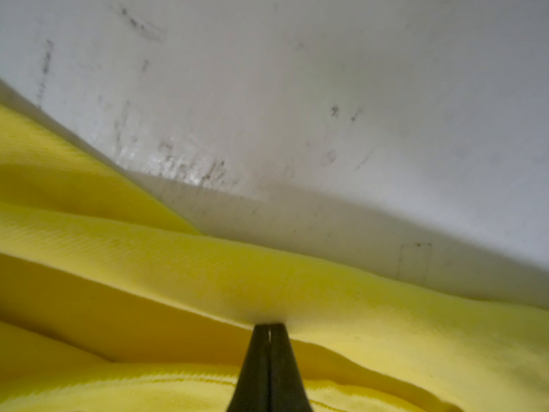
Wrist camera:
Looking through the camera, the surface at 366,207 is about 8.9cm away.
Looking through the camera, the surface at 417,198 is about 8.7cm away.
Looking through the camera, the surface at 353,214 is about 9.0cm away.
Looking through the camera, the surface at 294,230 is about 9.4cm away.
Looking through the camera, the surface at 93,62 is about 6.8cm away.
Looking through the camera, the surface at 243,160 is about 8.2cm away.
